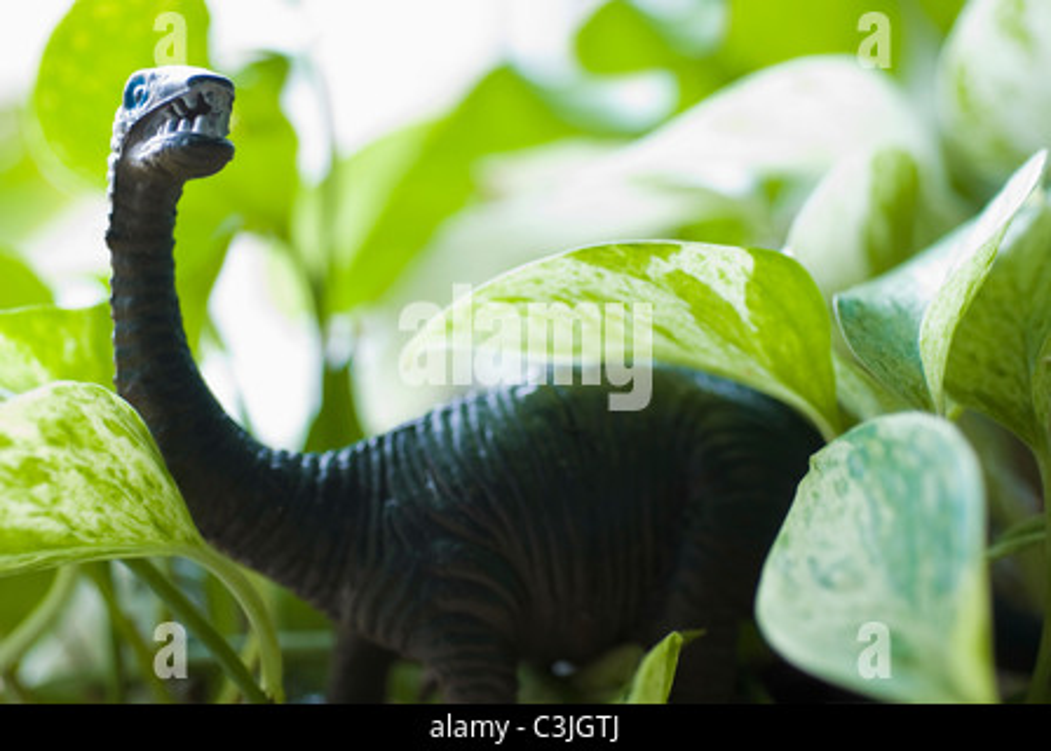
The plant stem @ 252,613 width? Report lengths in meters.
0.003 meters
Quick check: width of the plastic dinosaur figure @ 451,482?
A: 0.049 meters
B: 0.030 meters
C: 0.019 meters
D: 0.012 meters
A: 0.049 meters
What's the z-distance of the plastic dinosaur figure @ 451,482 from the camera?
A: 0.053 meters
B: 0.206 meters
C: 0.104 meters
B: 0.206 meters
